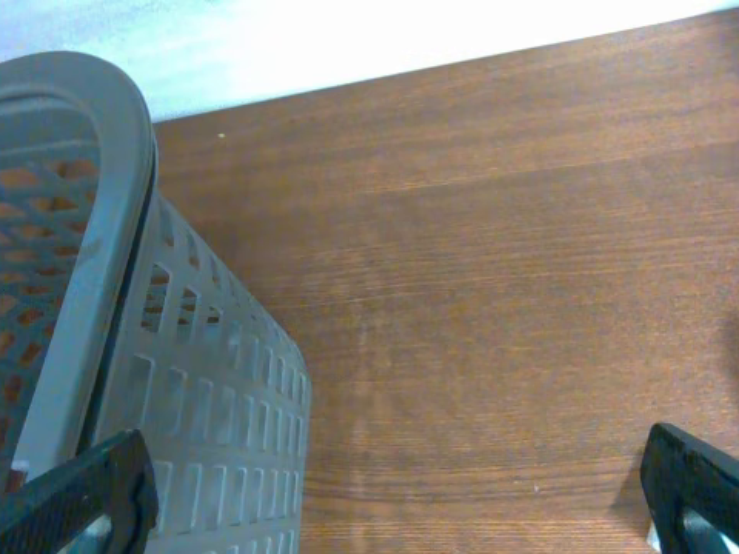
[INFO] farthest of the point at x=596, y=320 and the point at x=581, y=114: The point at x=581, y=114.
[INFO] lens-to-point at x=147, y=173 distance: 17 cm.
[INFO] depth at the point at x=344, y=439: 40 cm.
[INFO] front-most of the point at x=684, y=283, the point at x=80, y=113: The point at x=80, y=113.
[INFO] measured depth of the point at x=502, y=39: 50 cm.
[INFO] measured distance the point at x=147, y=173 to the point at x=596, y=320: 33 cm.
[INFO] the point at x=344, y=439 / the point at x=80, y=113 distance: 29 cm.
